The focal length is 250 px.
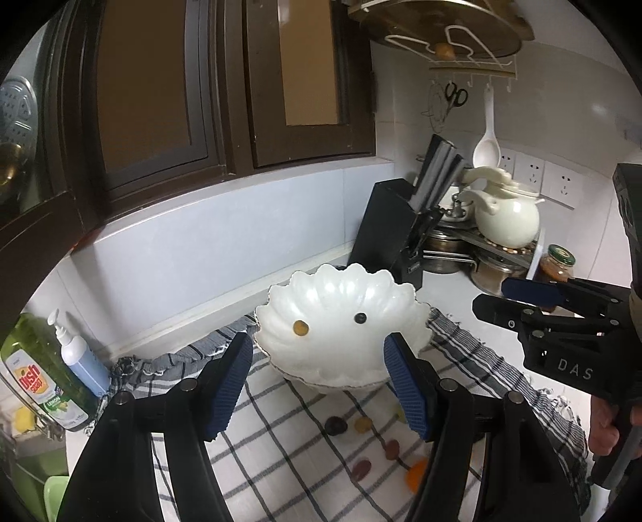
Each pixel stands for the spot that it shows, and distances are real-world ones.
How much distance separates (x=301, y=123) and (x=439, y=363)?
546 mm

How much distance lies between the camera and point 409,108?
1.709 feet

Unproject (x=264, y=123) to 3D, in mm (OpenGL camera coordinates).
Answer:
(-106, 295, -416)

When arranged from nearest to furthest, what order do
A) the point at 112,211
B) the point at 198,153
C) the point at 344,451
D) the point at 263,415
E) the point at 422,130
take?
the point at 344,451 < the point at 263,415 < the point at 112,211 < the point at 198,153 < the point at 422,130

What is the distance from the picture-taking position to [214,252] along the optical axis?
0.41 meters

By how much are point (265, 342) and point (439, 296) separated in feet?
1.26

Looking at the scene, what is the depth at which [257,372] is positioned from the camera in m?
0.37

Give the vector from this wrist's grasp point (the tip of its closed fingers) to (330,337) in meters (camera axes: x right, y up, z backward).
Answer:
(0.022, -0.078, -0.290)

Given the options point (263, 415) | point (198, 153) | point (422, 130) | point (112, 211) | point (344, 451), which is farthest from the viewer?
point (422, 130)

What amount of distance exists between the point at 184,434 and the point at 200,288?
16.05 inches

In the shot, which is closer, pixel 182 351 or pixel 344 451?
pixel 344 451

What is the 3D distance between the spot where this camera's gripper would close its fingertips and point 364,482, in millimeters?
236

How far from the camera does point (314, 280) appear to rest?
19.26 inches

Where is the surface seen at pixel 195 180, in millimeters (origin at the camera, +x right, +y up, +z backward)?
(-245, 184, -425)

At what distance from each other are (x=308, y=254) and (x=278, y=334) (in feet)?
0.68

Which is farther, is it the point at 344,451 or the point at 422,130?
the point at 422,130

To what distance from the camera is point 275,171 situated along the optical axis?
46.7cm

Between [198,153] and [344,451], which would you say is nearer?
[344,451]

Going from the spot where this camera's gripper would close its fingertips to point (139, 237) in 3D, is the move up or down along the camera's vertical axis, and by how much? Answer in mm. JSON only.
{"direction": "up", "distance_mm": 91}

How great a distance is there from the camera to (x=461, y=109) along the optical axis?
1.359 ft

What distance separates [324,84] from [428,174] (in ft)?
1.19

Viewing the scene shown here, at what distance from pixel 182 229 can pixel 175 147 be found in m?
0.21

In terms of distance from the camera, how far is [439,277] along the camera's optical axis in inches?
22.06

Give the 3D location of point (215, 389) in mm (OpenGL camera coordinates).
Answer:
(-36, -41, -74)

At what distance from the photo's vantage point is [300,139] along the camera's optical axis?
479mm

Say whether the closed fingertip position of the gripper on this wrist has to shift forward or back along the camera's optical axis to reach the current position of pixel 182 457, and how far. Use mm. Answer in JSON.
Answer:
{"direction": "back", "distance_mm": 87}

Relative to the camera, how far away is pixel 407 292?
0.43 meters
